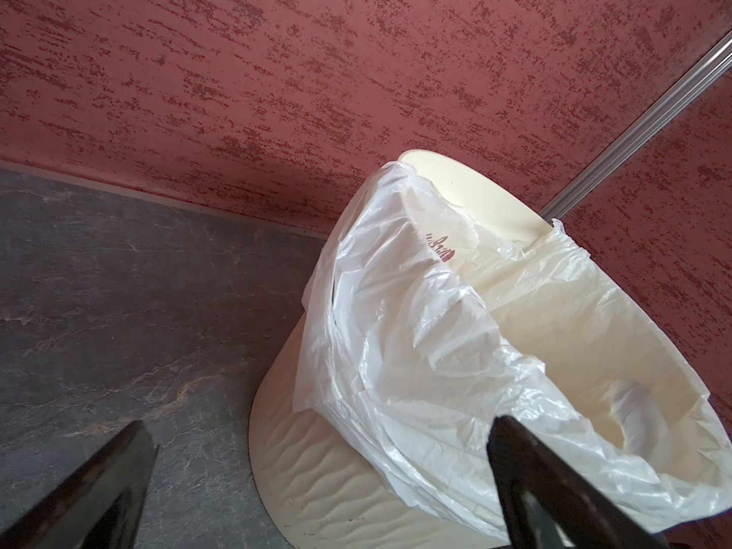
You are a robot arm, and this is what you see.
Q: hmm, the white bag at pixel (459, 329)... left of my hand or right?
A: That's right.
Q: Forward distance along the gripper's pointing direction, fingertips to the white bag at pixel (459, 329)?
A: The white bag at pixel (459, 329): 5 cm.
